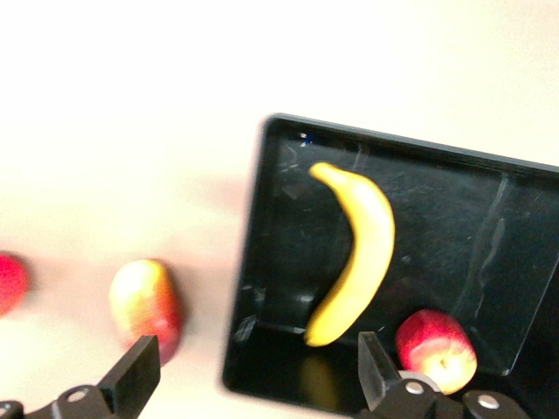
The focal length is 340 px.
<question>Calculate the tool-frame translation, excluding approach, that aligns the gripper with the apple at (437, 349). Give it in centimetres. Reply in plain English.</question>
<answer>To center the apple at (437, 349) on the tool axis, the gripper moves 16.4 cm to the right and 8.8 cm down.</answer>
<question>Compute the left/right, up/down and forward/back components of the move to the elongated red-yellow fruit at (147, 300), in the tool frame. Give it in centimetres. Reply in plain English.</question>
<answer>It's 13.3 cm to the left, 4.7 cm down and 18.8 cm forward in the gripper's frame.</answer>
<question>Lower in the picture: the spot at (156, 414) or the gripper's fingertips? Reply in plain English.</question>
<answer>In the picture, the spot at (156, 414) appears lower than the gripper's fingertips.</answer>
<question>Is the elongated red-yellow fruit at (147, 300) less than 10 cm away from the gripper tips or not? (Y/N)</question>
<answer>N</answer>
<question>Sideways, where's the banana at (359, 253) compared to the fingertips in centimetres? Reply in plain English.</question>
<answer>Around 8.5 cm to the right.</answer>
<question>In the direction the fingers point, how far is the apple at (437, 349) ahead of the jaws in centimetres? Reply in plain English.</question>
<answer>Around 16.3 cm to go.</answer>
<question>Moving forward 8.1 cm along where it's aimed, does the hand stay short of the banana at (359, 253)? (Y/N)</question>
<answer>Y</answer>
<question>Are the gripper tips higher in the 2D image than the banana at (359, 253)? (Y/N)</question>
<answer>N.</answer>
